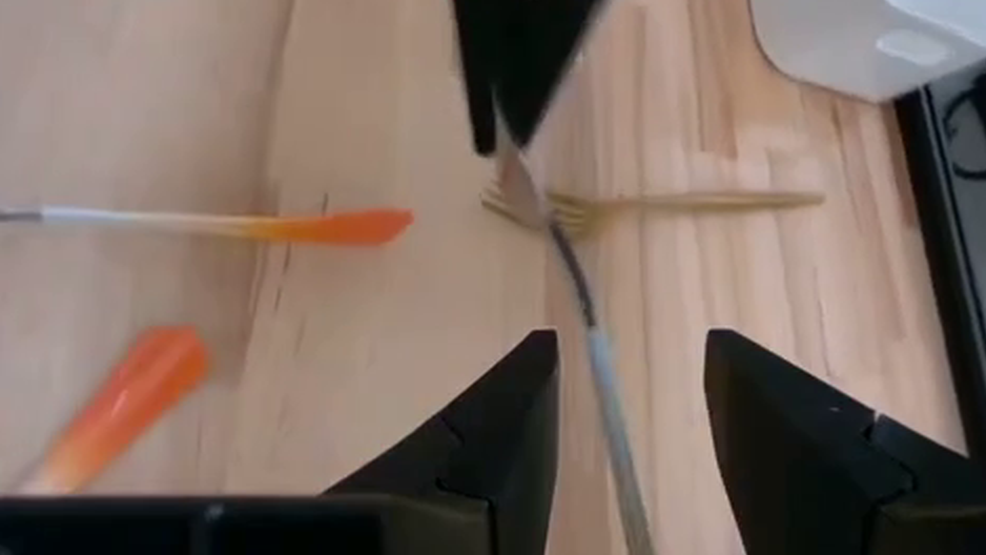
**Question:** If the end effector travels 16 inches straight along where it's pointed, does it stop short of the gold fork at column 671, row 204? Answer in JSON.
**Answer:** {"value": false}

